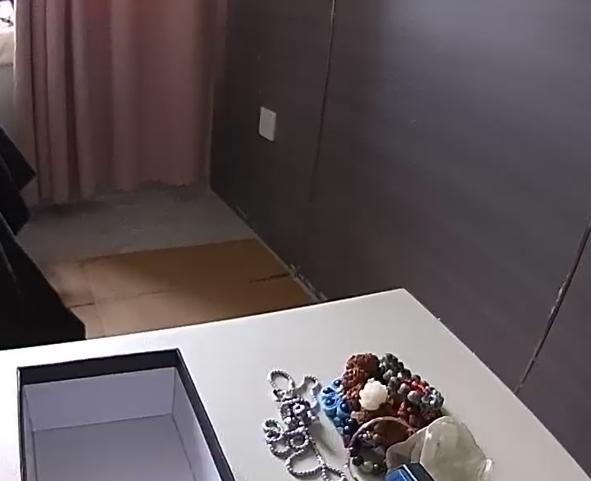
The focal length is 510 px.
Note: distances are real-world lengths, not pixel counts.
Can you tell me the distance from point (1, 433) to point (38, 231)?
1296mm

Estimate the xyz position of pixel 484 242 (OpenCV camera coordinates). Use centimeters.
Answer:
(32.6, -0.6, 82.3)

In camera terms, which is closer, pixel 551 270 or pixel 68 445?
pixel 68 445

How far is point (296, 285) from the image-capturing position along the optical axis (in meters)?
1.35

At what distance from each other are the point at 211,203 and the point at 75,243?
523mm

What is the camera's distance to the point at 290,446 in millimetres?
313

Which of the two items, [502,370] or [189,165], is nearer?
[502,370]

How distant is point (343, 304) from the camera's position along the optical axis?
18.80 inches

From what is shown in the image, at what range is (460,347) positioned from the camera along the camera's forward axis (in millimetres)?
442

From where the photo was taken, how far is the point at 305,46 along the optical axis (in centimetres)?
122.7

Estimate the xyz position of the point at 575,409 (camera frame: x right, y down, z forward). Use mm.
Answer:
(445, 227, 658)

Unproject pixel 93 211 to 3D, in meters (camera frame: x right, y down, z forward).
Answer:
(-0.655, -0.107, 1.567)

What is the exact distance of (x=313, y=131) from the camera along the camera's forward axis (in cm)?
125.1

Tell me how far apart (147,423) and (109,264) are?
1.09 metres

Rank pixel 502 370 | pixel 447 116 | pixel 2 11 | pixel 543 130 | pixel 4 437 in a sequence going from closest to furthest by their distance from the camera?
pixel 4 437
pixel 543 130
pixel 502 370
pixel 447 116
pixel 2 11

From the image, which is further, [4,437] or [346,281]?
[346,281]

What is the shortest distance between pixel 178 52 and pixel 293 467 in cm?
147.9

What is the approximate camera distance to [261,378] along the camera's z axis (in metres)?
0.37

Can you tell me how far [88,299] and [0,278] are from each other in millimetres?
481

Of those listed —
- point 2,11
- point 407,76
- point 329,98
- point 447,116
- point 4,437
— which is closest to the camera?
point 4,437

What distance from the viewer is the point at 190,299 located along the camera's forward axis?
121.2 centimetres

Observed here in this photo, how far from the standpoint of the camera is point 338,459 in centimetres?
31.2

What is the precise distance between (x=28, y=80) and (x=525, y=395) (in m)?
1.48
